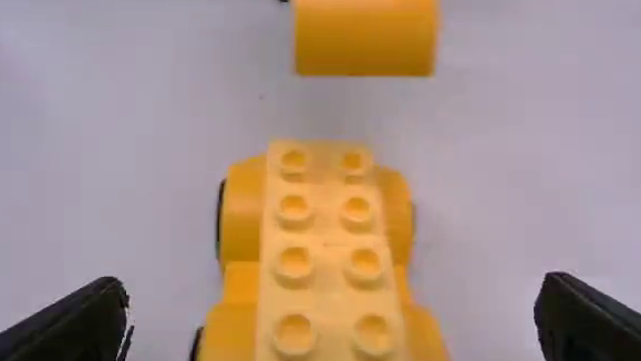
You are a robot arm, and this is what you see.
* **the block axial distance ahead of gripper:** 25 mm.
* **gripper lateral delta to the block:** Right: 6 mm.
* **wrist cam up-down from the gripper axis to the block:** Up: 57 mm.
